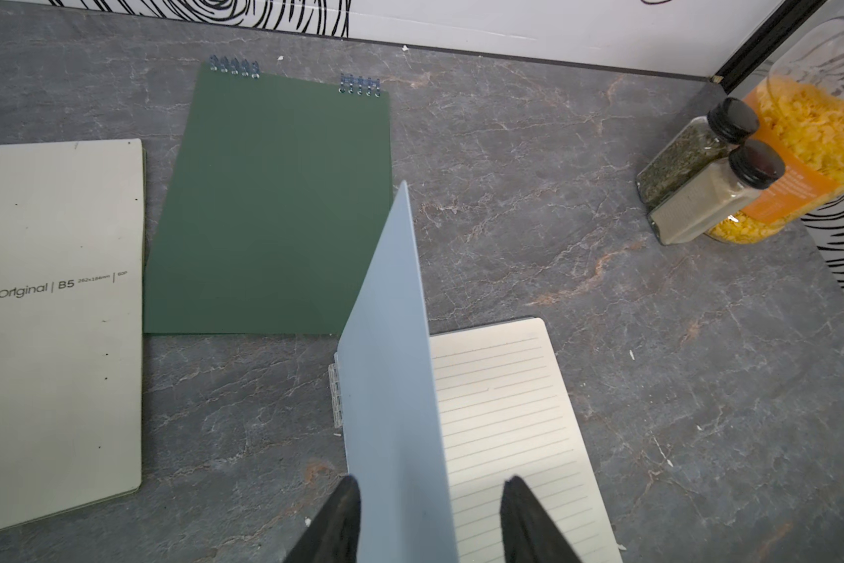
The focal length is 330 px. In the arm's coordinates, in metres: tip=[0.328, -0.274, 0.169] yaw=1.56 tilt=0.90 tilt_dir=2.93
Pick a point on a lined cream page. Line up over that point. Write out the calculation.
Lined cream page: pixel (507, 410)
Where the gripper would land: (433, 486)
Gap right in the picture ≈ 0.101 m
Gap up in the picture ≈ 0.036 m
Picture right, in the arm's axes = (cos(yaw), sin(yaw)) = (cos(1.56), sin(1.56)) = (0.011, 1.000)
Picture up, in the arm's axes = (-sin(yaw), cos(yaw)) = (-1.000, 0.011)
Move = gap right × picture right + gap up × picture up = 0.101 × (0.011, 1.000) + 0.036 × (-1.000, 0.011) = (-0.035, 0.101) m
Target = tip + move = (0.328, -0.274) + (-0.035, 0.101) = (0.293, -0.173) m
Length of the move = √((-0.035)² + 0.101²) = 0.107 m
Lined up to begin with (within 0.02 m)? 0.107 ≥ 0.02, so no
